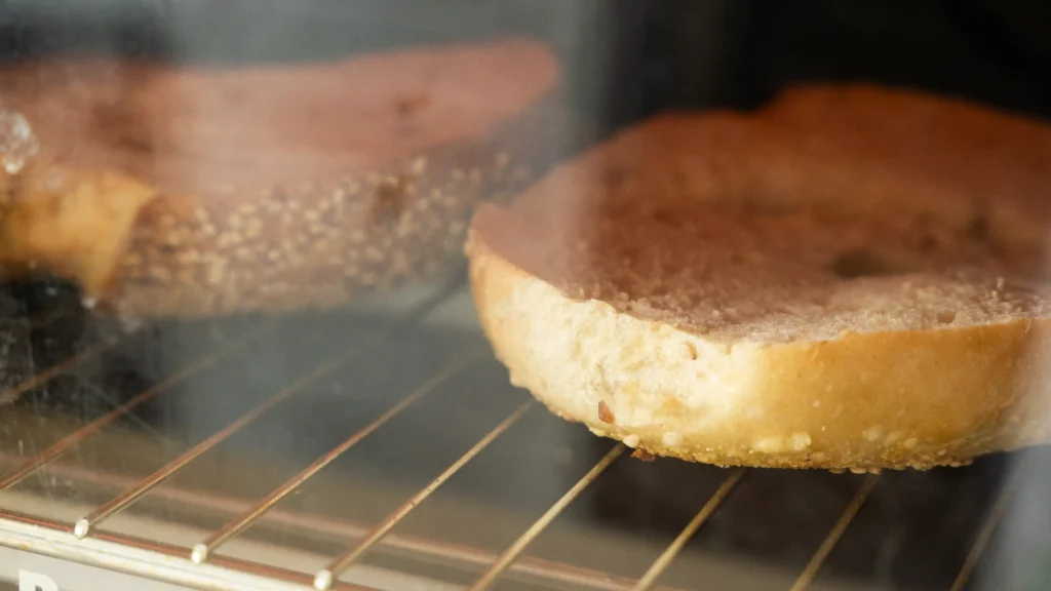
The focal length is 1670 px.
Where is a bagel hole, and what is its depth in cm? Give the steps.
Location: (869, 264)
Edge pixels: (831, 263), (915, 266)
Size in pixels = √((915 − 831)² + (266 − 263)²) = 84 px
Real size ≈ 1.7 cm
Depth = focal length × real size / size in pixels = 1670 × 1.7 / 84 = 33.8 cm
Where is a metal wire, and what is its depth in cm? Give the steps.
Location: (210, 443)
Edge pixels: (74, 534), (359, 346)
Size in pixels = √((359 − 74)² + (534 − 346)²) = 341 px
Real size ≈ 6.6 cm
Depth = focal length × real size / size in pixels = 1670 × 6.6 / 341 = 32.3 cm
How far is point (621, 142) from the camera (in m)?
0.383
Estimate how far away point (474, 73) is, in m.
0.385
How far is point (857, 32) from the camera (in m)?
0.416
